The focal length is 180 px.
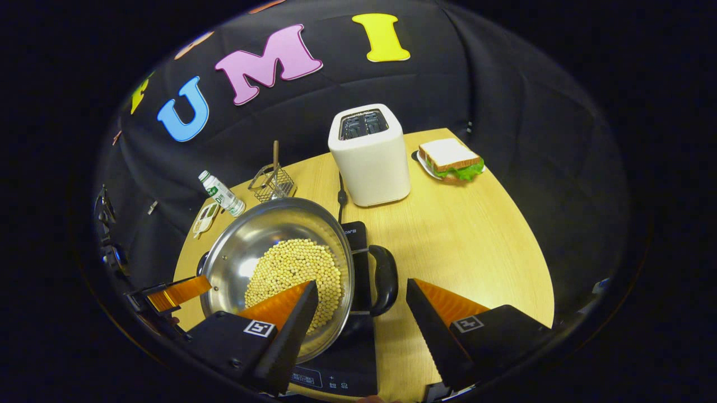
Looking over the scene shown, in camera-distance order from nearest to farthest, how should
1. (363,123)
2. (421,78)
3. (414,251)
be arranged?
(414,251), (363,123), (421,78)

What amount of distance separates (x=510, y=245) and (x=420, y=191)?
0.218 m

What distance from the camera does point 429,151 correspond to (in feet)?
1.183

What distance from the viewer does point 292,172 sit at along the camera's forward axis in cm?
58.1

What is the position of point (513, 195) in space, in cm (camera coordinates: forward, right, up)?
(58.1, 69.2, 5.3)

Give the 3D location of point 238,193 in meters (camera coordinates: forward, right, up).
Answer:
(0.638, -0.514, 0.061)

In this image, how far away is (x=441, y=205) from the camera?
316 millimetres

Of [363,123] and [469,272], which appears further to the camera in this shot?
[363,123]

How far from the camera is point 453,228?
278 millimetres

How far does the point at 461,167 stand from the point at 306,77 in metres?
0.647

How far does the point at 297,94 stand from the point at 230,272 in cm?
69.8

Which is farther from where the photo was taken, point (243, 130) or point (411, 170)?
point (243, 130)

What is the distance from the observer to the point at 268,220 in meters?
0.287

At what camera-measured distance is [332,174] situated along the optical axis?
501mm

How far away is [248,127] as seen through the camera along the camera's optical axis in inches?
23.50

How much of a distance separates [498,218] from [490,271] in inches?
4.50

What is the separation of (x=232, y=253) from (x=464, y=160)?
1.605 feet

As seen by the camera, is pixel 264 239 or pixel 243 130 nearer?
pixel 264 239

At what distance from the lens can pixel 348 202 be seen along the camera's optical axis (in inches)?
15.81

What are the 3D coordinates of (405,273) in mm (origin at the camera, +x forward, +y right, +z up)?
(253, 71, -119)

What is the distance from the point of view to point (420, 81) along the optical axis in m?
0.544

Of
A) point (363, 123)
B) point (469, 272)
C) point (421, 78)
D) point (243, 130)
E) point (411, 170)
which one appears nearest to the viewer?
point (469, 272)

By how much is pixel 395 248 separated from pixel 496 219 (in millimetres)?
197
